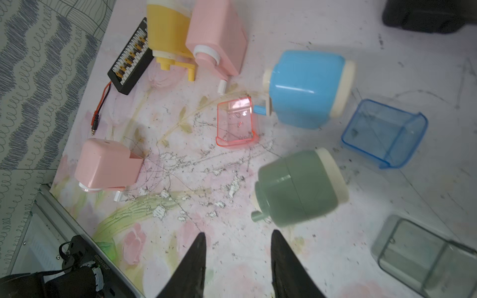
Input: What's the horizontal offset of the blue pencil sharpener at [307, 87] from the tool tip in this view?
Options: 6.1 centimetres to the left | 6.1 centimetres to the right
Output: 6.1 centimetres to the right
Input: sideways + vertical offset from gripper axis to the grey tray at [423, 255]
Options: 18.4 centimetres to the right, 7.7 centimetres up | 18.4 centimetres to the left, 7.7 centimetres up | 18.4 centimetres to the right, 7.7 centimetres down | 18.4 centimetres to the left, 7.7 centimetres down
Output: 18.4 centimetres to the right, 7.7 centimetres down
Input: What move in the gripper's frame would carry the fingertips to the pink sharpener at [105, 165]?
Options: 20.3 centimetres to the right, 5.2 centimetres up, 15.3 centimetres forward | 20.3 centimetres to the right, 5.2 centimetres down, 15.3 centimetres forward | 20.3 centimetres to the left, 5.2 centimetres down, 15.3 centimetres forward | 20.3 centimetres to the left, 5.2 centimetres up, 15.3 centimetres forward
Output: 20.3 centimetres to the left, 5.2 centimetres down, 15.3 centimetres forward
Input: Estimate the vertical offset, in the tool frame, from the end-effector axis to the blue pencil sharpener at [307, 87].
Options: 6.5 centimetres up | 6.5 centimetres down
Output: 6.5 centimetres up
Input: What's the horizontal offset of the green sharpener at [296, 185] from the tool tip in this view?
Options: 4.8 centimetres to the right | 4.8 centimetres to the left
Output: 4.8 centimetres to the right
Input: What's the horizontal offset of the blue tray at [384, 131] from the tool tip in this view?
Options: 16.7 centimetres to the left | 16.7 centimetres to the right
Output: 16.7 centimetres to the right
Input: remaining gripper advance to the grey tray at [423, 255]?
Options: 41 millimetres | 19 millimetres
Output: 41 millimetres
